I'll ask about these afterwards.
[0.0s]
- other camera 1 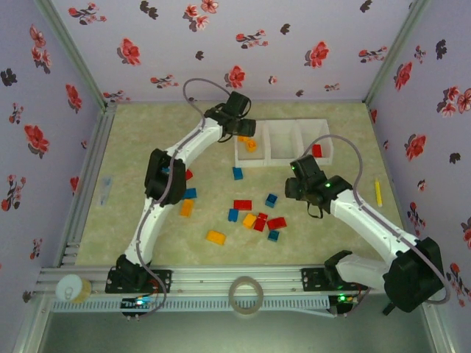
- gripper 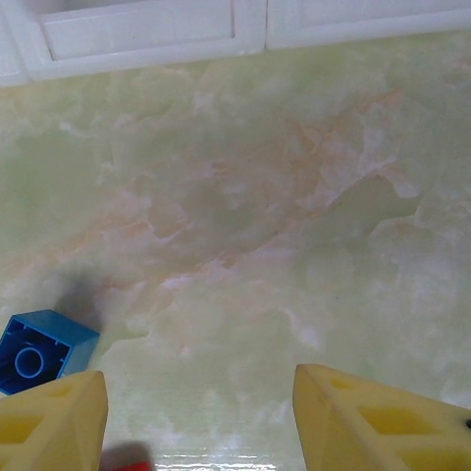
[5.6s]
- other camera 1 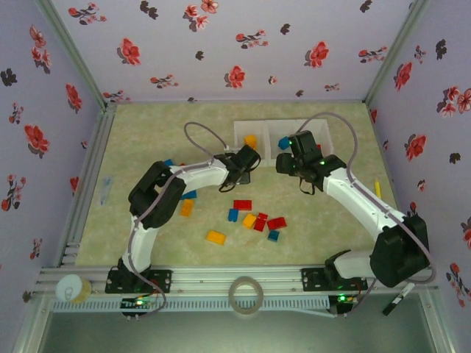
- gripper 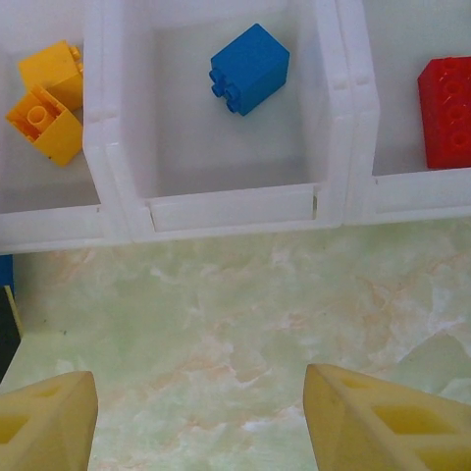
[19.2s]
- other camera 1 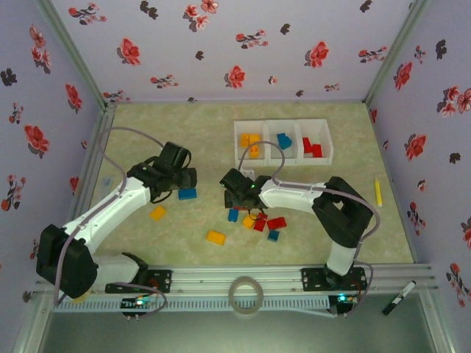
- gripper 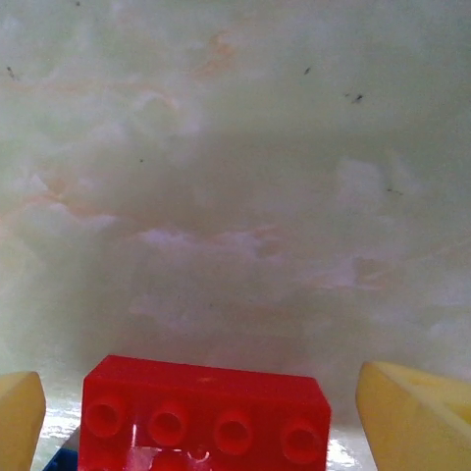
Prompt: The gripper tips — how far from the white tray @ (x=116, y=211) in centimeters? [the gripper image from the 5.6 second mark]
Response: It measures 13.9 centimetres.

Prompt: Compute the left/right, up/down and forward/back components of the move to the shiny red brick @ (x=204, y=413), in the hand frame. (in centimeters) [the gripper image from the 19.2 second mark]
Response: 0.1 centimetres right, 1.0 centimetres down and 0.0 centimetres forward to get there.

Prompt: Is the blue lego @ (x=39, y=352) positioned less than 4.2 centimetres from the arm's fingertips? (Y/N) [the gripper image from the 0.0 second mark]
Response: N

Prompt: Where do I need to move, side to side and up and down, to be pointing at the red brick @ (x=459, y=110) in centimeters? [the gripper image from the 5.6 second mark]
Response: 15.3 centimetres right and 4.7 centimetres up in the gripper's own frame.

